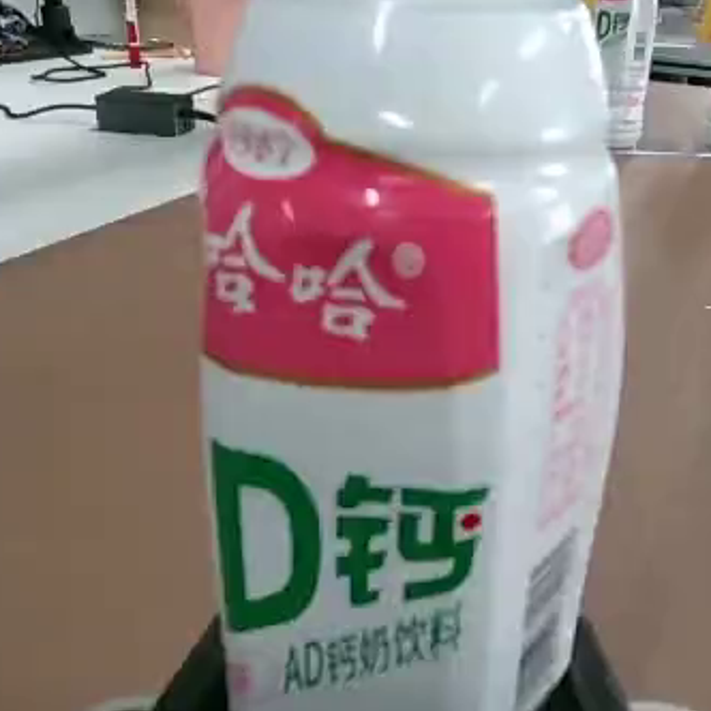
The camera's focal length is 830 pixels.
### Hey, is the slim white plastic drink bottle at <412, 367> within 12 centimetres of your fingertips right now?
Yes

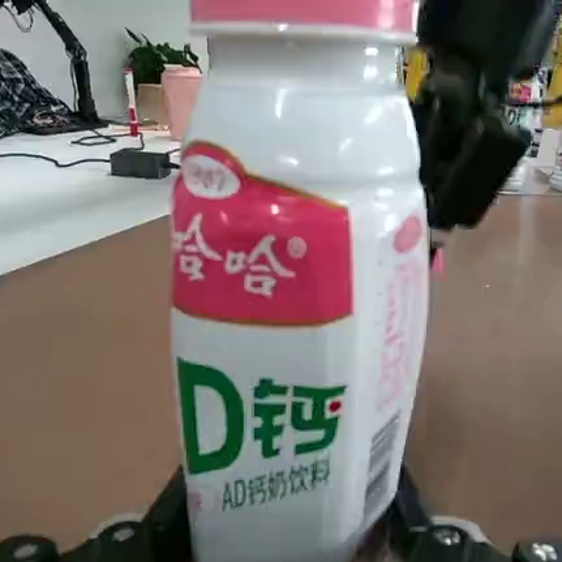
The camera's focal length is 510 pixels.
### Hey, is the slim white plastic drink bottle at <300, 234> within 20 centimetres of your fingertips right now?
Yes

